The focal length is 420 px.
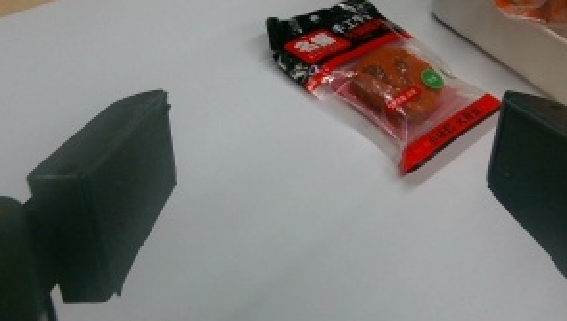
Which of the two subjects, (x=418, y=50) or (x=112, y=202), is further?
(x=418, y=50)

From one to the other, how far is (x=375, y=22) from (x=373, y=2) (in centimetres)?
4.2

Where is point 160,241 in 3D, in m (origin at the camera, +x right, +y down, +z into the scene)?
(-0.062, 0.041, 0.218)

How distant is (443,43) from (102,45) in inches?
10.47

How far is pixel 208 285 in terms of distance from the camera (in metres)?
0.206

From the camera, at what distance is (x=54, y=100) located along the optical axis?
264 millimetres

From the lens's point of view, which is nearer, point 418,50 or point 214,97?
point 214,97

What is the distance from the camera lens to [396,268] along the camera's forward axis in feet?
0.723

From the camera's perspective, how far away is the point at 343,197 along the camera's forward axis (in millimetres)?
243

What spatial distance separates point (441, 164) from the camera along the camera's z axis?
264mm

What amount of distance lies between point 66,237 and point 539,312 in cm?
23.0

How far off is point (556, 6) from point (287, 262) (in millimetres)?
263

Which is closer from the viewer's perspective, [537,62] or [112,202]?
[112,202]

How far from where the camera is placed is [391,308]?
0.208 m

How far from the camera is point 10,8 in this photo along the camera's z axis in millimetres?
323

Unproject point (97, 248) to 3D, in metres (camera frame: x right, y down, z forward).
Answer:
(-0.031, 0.015, 0.073)

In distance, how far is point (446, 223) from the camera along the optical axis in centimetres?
23.9

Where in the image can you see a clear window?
(383, 81)
